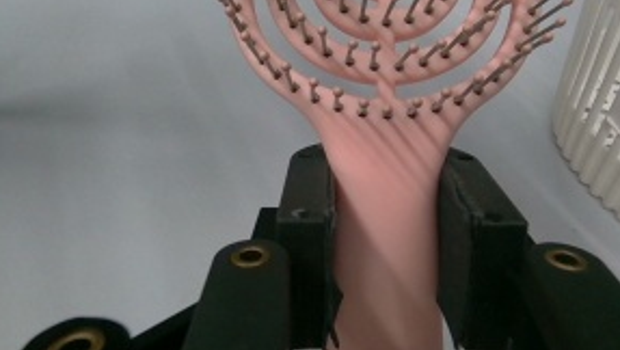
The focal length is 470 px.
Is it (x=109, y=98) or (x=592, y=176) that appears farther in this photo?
(x=109, y=98)

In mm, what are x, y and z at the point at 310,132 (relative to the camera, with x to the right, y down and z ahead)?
(0, -23, 251)

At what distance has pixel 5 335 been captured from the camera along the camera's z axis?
20.1cm

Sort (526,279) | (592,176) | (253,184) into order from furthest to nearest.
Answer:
1. (253,184)
2. (592,176)
3. (526,279)

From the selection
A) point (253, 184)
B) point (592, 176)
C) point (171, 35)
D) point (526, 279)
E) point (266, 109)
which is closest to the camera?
point (526, 279)

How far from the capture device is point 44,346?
0.191ft

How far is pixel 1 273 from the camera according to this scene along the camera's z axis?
220 mm

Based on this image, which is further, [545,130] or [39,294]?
[545,130]

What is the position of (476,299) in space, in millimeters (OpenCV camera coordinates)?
(26, 19, 72)

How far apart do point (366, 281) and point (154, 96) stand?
23.5 cm

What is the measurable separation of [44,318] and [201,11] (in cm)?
22.1

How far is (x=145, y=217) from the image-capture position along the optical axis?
0.754 ft

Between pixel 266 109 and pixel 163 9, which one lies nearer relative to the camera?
pixel 266 109

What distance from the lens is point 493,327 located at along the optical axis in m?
0.073

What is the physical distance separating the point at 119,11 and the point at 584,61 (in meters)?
0.305

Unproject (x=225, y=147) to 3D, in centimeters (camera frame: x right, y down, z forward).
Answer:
(-4.4, -1.5, 25.2)

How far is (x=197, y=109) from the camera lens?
272 millimetres

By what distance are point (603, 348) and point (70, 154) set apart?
267 millimetres

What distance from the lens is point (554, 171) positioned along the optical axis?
21.9 cm

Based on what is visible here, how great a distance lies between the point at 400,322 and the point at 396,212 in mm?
19

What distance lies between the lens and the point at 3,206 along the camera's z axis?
24.3 centimetres

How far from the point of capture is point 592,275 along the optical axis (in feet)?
0.205

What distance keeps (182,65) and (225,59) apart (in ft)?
0.090
